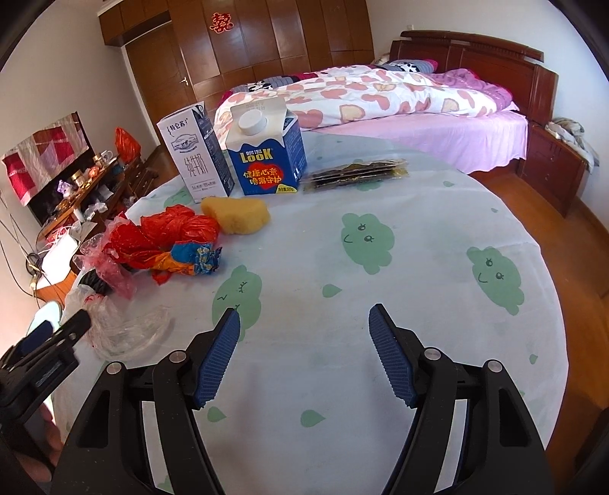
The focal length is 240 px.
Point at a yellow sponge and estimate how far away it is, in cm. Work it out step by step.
Location: (235, 213)
Edge pixels: (234, 234), (235, 198)
Size in pixels = sqrt((235 - 234)**2 + (234 - 198)**2) = 36 px
Real size ~ 3.6 cm
Distance from the camera = focal length * real size / size in pixels = 240 * 3.6 / 36 = 24.0 cm
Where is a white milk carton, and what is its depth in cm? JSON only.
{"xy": [198, 152], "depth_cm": 25.0}
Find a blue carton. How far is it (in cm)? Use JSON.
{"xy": [266, 152], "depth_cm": 24.5}
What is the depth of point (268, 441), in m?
0.105
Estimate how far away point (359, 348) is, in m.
0.138
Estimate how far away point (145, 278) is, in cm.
22.3
